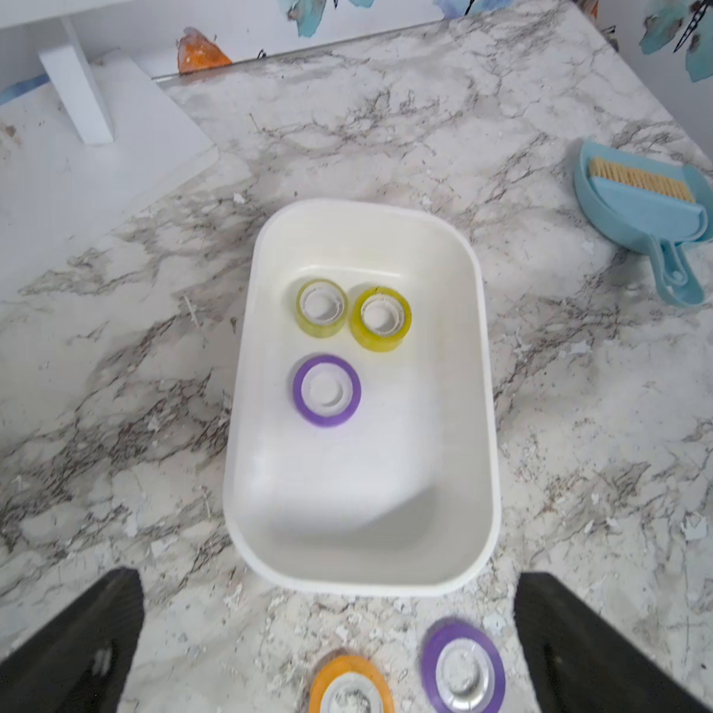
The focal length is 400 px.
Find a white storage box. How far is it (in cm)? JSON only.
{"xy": [489, 432], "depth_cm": 24.1}
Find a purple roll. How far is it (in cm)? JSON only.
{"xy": [327, 391], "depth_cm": 30.4}
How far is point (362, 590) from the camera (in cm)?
20.8
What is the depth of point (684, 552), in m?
0.30
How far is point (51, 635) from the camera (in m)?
0.07
